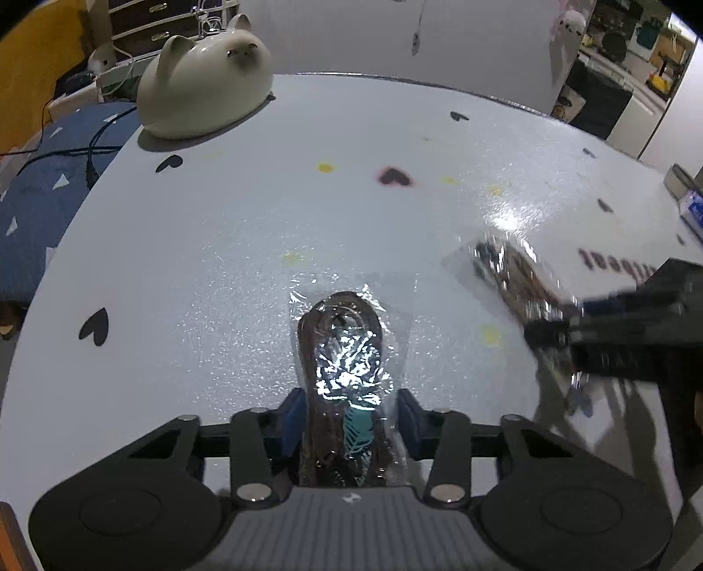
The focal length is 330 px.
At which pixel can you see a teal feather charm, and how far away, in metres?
(358, 430), 0.137 metres

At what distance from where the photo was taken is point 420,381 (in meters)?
0.182

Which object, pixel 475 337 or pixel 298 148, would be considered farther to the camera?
pixel 298 148

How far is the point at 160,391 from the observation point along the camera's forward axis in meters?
0.163

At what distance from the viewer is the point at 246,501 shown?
56 millimetres

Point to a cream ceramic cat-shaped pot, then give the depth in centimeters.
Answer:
[204,75], 23.1 centimeters

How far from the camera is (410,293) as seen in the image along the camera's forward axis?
0.210 meters

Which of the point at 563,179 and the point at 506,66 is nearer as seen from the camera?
the point at 563,179

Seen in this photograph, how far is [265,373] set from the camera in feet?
0.577

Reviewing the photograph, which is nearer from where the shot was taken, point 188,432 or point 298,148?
point 188,432

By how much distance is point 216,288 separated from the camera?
199 millimetres

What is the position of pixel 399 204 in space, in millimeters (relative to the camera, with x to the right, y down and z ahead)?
(39, -93, 252)

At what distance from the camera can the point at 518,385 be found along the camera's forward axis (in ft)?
0.608

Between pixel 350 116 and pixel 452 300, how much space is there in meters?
0.258

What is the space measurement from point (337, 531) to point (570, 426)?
19.7cm

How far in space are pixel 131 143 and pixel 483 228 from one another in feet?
1.311

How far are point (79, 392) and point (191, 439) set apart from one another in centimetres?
15.1

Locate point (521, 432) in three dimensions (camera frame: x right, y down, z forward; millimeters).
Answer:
(51, 34, 85)

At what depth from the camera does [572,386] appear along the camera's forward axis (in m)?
0.187
